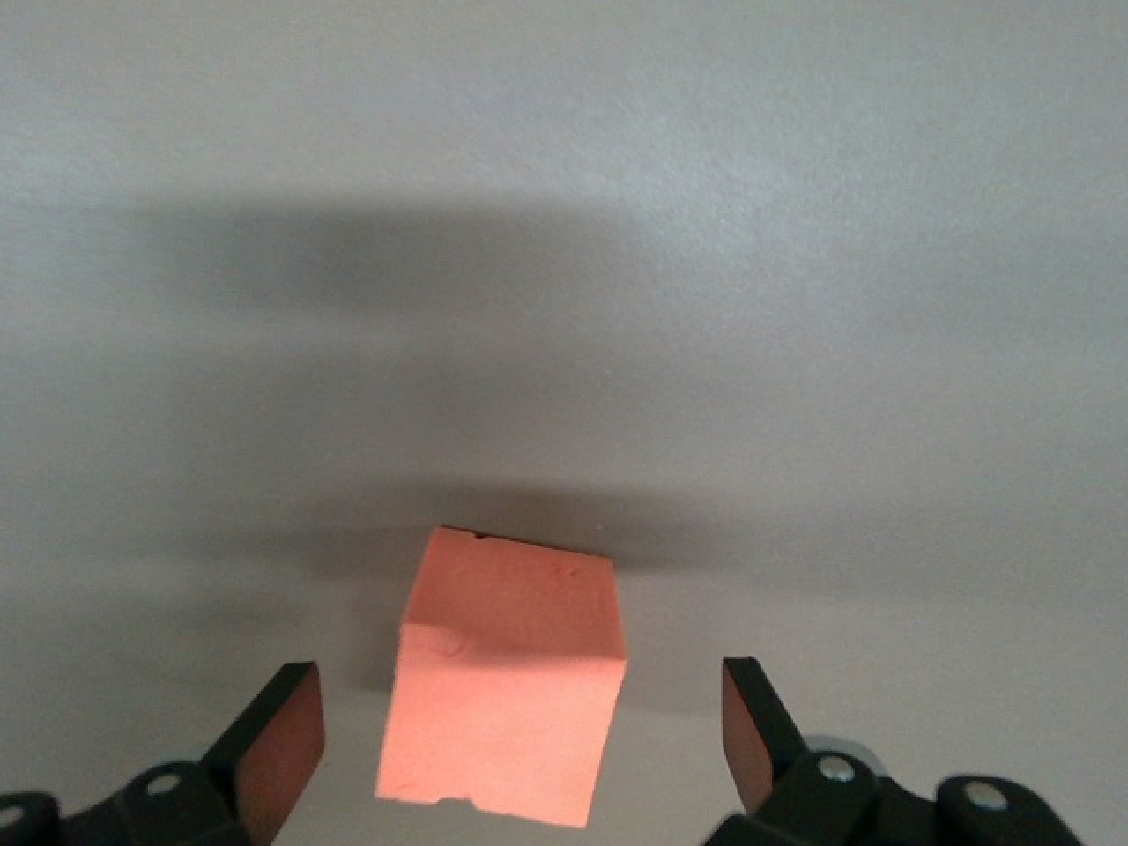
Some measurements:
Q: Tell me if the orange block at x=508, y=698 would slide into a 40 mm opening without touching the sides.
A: No.
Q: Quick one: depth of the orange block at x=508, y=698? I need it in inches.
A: 7.4 in.
